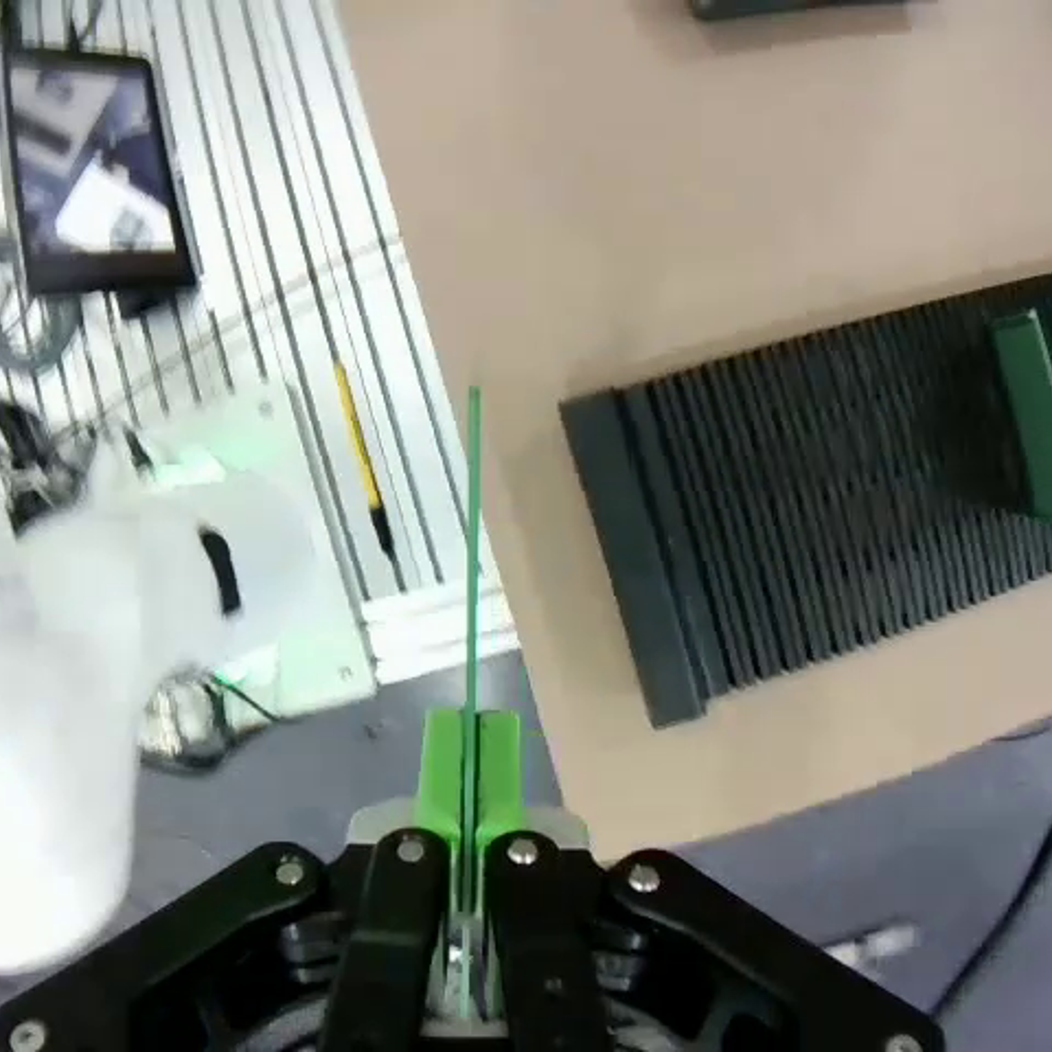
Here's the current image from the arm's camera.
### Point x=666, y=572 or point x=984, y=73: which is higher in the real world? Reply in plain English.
It's point x=666, y=572.

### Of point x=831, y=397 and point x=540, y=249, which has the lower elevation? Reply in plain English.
Point x=540, y=249 is lower.

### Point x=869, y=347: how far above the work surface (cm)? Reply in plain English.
It's 2.1 cm up.

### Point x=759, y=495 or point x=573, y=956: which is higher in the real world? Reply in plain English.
Point x=573, y=956 is higher.

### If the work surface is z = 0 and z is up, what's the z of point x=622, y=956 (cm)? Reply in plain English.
It's 35.2 cm up.

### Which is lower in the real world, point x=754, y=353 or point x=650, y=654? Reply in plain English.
It's point x=754, y=353.

